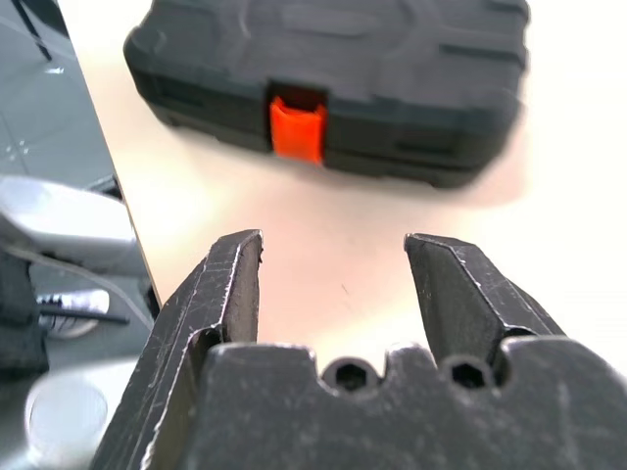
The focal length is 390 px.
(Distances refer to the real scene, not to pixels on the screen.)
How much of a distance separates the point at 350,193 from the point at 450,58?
3.58 inches

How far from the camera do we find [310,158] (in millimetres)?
223

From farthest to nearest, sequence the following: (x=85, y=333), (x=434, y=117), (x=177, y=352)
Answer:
(x=85, y=333)
(x=434, y=117)
(x=177, y=352)

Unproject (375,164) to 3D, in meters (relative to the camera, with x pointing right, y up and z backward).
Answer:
(0.037, 0.038, -0.219)

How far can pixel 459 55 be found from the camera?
0.208 m

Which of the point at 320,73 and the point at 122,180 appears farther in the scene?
the point at 122,180

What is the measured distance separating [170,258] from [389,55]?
0.167m

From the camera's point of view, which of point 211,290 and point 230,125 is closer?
point 211,290

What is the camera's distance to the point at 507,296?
0.223ft

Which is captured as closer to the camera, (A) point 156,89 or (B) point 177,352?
(B) point 177,352

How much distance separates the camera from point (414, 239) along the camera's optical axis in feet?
0.337

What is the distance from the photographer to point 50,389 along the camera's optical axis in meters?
0.323

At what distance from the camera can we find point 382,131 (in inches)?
7.93

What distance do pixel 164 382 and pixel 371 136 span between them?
0.171 m

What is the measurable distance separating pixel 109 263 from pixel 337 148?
40.2 cm

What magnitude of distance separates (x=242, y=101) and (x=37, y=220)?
322 mm

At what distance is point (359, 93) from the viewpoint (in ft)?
0.646

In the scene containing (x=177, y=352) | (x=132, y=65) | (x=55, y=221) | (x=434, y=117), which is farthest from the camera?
(x=55, y=221)

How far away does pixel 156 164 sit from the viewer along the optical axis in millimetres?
259

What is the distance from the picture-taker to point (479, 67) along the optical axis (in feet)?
0.671

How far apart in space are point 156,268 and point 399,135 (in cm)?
15.5

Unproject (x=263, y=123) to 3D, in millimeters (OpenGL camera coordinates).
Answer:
(-26, 61, -221)

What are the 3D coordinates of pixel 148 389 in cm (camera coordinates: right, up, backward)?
(-2.6, -2.5, -6.1)
